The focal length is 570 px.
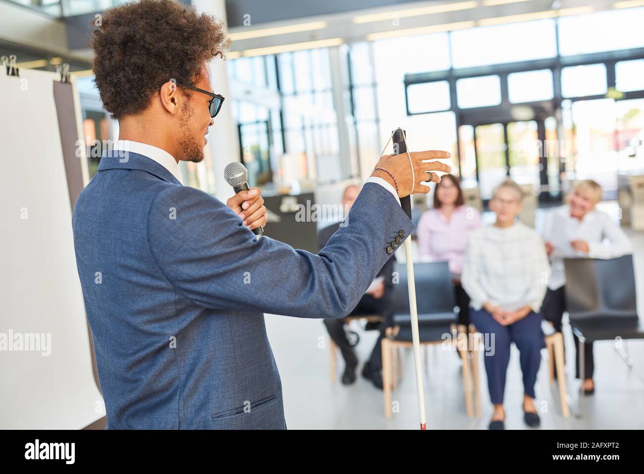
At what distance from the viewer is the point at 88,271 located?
1037 mm

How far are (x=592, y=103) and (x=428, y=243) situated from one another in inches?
452

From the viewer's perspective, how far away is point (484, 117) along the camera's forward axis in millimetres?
15047

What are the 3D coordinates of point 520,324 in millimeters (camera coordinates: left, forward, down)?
(-1239, 3545, 542)

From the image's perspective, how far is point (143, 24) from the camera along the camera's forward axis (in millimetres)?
1045

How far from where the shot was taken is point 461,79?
50.1ft

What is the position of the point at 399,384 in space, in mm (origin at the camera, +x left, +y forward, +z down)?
(-560, 4109, 1064)

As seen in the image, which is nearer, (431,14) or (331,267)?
(331,267)

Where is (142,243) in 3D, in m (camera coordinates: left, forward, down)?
(0.30, 0.94, 0.01)

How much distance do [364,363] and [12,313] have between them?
270 centimetres

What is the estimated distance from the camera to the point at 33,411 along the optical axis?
2668 millimetres

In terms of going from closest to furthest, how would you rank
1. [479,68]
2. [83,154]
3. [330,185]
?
[83,154] → [330,185] → [479,68]

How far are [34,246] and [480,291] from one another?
2.62 meters

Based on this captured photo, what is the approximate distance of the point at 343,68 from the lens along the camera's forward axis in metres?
17.8

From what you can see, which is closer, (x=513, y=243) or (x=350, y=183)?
(x=513, y=243)

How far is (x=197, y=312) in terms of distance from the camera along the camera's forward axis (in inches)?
39.6

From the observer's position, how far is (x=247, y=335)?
3.54ft

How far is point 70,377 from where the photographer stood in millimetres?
2906

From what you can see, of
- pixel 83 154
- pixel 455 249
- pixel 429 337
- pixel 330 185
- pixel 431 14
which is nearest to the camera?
pixel 83 154

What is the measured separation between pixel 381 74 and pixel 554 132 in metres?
6.53

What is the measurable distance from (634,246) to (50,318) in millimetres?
8416

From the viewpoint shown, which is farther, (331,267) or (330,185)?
(330,185)

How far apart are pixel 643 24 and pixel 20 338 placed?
49.5 feet
